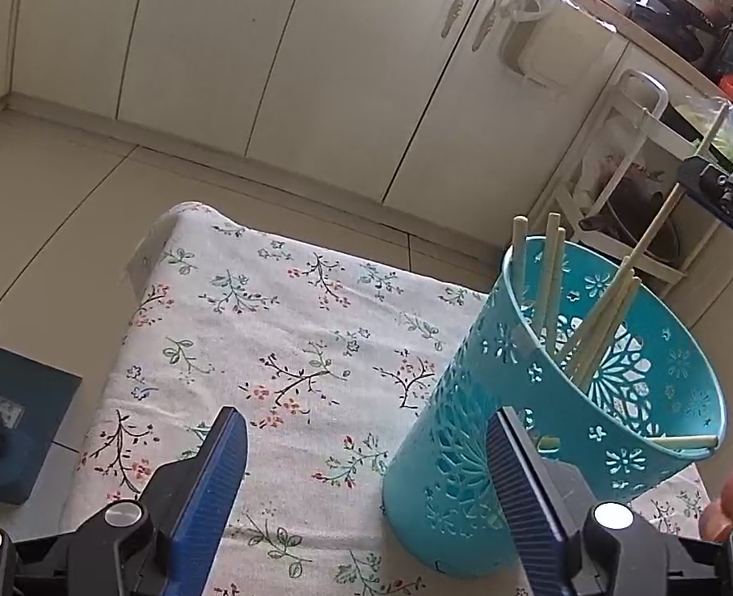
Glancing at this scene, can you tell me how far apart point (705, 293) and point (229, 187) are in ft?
4.050

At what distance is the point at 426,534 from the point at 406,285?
0.779 feet

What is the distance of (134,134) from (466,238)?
947 mm

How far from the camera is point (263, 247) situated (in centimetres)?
39.7

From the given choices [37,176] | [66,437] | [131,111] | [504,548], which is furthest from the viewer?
[131,111]

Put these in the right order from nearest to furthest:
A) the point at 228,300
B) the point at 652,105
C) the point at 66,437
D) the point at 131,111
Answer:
the point at 228,300, the point at 66,437, the point at 652,105, the point at 131,111

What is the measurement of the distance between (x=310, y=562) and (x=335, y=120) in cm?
107.2

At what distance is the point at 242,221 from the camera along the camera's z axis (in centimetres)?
115.0

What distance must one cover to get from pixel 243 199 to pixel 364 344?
3.106 feet

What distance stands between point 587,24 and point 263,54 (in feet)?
2.358

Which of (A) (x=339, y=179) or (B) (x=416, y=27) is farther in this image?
(A) (x=339, y=179)

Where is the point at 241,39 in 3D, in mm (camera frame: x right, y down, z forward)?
(-288, -594, 1010)

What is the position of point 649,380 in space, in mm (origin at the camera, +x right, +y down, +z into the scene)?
(157, 46, 243)

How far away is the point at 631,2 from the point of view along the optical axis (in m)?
1.281

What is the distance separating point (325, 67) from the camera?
1.054 metres

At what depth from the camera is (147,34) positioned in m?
0.990

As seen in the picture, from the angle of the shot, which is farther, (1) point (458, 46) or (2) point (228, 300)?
(1) point (458, 46)

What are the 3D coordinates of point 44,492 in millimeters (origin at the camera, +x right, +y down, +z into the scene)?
(-446, 271, 546)

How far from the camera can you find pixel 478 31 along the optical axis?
3.210 feet

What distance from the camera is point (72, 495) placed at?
20.2 cm

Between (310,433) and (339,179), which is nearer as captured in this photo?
(310,433)

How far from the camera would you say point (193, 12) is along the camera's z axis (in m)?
0.963

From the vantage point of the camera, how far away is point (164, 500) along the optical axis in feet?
0.267
